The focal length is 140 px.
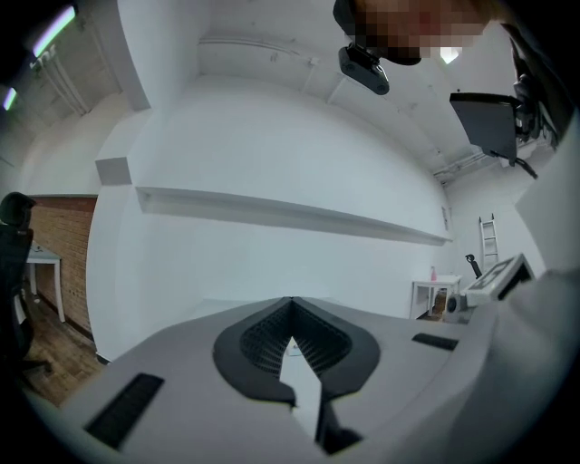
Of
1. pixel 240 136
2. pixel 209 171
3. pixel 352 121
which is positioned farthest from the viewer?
pixel 352 121

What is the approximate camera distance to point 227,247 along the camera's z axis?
38.16 inches

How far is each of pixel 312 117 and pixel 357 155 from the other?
2.191 ft

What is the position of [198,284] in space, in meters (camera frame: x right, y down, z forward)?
(-0.663, 0.381, 0.863)

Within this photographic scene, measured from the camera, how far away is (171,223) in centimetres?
86.6

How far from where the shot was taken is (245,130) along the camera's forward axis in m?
0.989

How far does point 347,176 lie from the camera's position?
47.93 inches

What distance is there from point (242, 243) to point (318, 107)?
1.820 meters

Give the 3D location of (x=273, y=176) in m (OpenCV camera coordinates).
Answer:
(-0.122, -0.429, 0.992)

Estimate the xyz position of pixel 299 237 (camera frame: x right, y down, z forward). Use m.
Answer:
(0.087, 0.047, 1.147)

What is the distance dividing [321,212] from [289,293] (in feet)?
2.371

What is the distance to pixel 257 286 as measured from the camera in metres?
0.988

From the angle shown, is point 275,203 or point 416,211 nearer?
point 275,203

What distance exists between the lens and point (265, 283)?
1.010 m

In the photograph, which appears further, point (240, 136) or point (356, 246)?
point (356, 246)

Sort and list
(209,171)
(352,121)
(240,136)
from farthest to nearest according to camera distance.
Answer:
(352,121)
(240,136)
(209,171)

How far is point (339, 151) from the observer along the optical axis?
1.254m

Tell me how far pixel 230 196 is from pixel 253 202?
0.175 metres

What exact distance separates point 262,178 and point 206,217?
1.733 ft

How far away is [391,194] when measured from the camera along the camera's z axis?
1396 mm

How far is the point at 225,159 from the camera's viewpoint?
0.902m

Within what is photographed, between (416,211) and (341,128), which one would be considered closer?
(341,128)

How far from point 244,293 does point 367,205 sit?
4.445 feet
